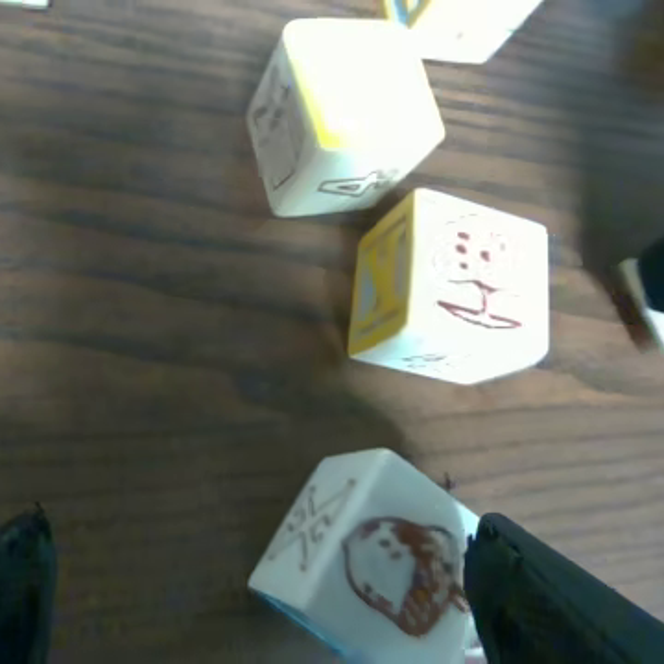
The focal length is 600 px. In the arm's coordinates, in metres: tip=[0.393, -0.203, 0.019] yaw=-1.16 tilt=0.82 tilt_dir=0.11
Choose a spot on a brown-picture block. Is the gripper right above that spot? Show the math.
Brown-picture block: at (379, 556)
Going straight down, the gripper lands at: (214, 541)
Error right in the picture ≈ 0.020 m
Error up in the picture ≈ -0.001 m
Picture right, in the arm's axes = (cos(yaw), sin(yaw)) = (cos(-1.16), sin(-1.16)) = (0.399, -0.917)
Picture up, in the arm's axes = (-sin(yaw), cos(yaw)) = (0.917, 0.399)
Move = error right * picture right + error up * picture up = 0.020 * (0.399, -0.917) + (-0.001) * (0.917, 0.399) = (0.007, -0.019) m
Target = tip + move = (0.393, -0.203) + (0.007, -0.019) = (0.400, -0.222) m
Length of the move = sqrt(0.007^2 + (-0.019)^2) = 0.02025 m
Lined up (within 0.02 m)? 0.02025 >= 0.02, so no
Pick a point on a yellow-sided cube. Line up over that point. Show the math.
Yellow-sided cube: at (452, 284)
Going straight down, the gripper lands at: (214, 541)
Error right in the picture ≈ 0.039 m
Error up in the picture ≈ 0.050 m
Picture right, in the arm's axes = (cos(yaw), sin(yaw)) = (cos(-1.16), sin(-1.16)) = (0.399, -0.917)
Picture up, in the arm's axes = (-sin(yaw), cos(yaw)) = (0.917, 0.399)
Move = error right * picture right + error up * picture up = 0.039 * (0.399, -0.917) + 0.050 * (0.917, 0.399) = (0.061, -0.016) m
Target = tip + move = (0.393, -0.203) + (0.061, -0.016) = (0.454, -0.219) m
Length of the move = sqrt(0.061^2 + (-0.016)^2) = 0.063 m
Already lined up (within 0.02 m)? 0.063 >= 0.02, so no
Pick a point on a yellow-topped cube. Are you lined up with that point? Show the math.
Yellow-topped cube: at (342, 111)
Going straight down, the gripper lands at: (214, 541)
Error right in the picture ≈ 0.016 m
Error up in the picture ≈ 0.084 m
Picture right, in the arm's axes = (cos(yaw), sin(yaw)) = (cos(-1.16), sin(-1.16)) = (0.399, -0.917)
Picture up, in the arm's axes = (-sin(yaw), cos(yaw)) = (0.917, 0.399)
Move = error right * picture right + error up * picture up = 0.016 * (0.399, -0.917) + 0.084 * (0.917, 0.399) = (0.083, 0.019) m
Target = tip + move = (0.393, -0.203) + (0.083, 0.019) = (0.476, -0.184) m
Length of the move = sqrt(0.083^2 + 0.019^2) = 0.085 m
Lined up (within 0.02 m)? 0.085 >= 0.02, so no
